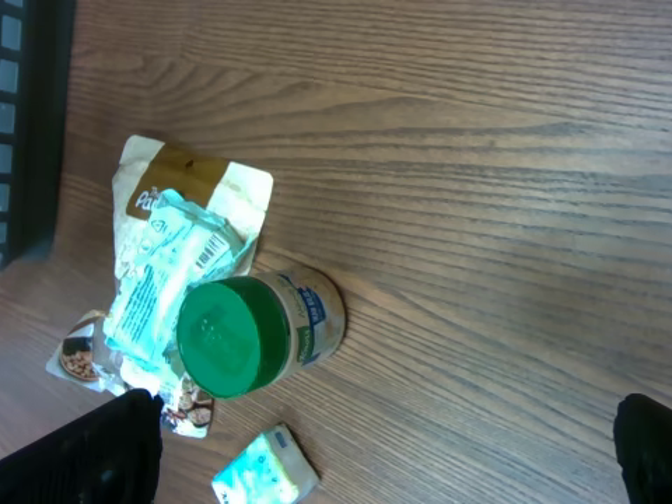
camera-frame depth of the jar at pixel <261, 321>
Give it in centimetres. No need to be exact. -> ~24 centimetres
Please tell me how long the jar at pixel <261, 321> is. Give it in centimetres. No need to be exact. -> ~10 centimetres
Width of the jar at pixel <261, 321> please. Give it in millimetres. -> ~59 millimetres
